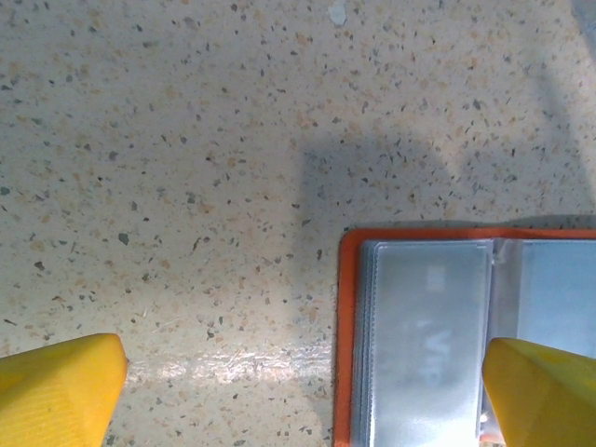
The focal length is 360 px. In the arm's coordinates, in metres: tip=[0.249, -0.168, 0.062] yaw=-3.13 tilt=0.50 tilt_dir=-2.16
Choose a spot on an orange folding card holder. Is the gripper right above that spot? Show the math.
Orange folding card holder: pixel (350, 244)
Spot straight below the gripper: (264, 302)
Error right in the picture ≈ 0.036 m
Error up in the picture ≈ 0.022 m
Picture right, in the arm's axes = (cos(yaw), sin(yaw)) = (cos(-3.13), sin(-3.13)) = (-1.000, -0.012)
Picture up, in the arm's axes = (-sin(yaw), cos(yaw)) = (0.012, -1.000)
Move = error right · picture right + error up · picture up = 0.036 · (-1.000, -0.012) + 0.022 · (0.012, -1.000) = (-0.036, -0.022) m
New position = tip + move = (0.249, -0.168) + (-0.036, -0.022) = (0.213, -0.190) m
Length of the move = √((-0.036)² + (-0.022)²) = 0.042 m
Lined up (within 0.02 m)? 0.042 ≥ 0.02, so no
